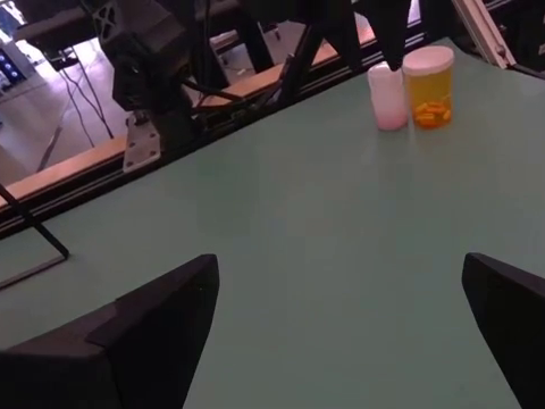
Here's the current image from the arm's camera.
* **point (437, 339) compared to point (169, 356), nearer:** point (169, 356)
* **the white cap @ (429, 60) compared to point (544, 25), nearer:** the white cap @ (429, 60)
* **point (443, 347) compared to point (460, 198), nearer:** point (443, 347)
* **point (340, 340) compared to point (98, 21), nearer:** point (340, 340)
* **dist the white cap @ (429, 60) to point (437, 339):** 24.1 cm
